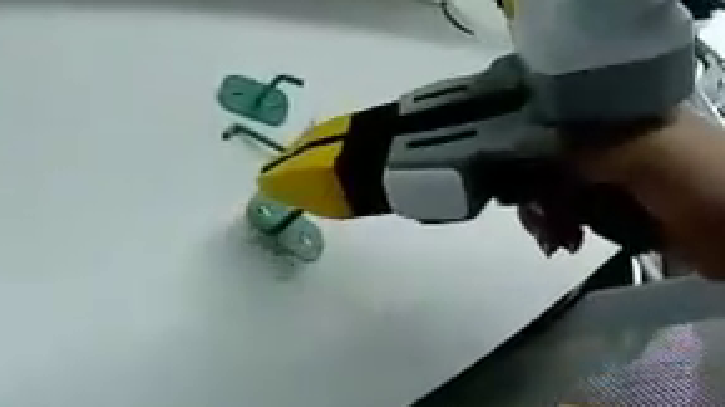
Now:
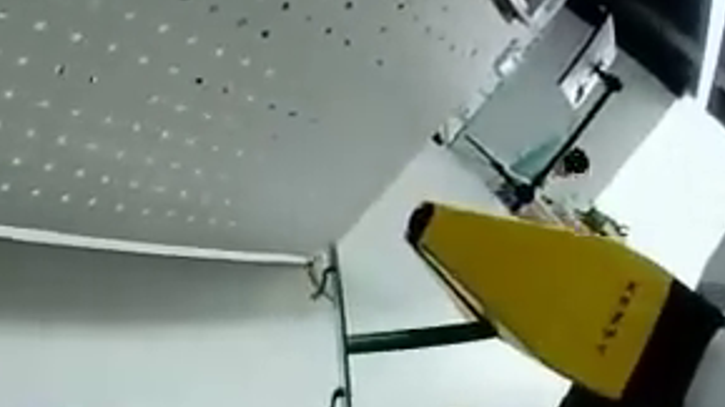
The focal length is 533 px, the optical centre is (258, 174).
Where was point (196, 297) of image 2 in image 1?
[343, 10]
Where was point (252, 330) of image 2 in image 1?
[398, 44]
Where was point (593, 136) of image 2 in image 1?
out of view
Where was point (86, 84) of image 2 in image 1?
out of view
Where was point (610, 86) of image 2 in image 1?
out of view
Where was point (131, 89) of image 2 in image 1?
out of view
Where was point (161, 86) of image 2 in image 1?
out of view
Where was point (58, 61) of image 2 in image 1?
out of view
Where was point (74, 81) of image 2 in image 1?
out of view
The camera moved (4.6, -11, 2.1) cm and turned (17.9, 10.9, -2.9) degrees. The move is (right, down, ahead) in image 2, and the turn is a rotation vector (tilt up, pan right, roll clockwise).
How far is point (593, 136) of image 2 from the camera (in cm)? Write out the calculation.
Match in image 1: out of view, so can't triangulate
Depth: about 468.9 cm
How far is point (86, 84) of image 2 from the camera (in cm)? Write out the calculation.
Match in image 1: out of view, so can't triangulate
Depth: about 33.7 cm
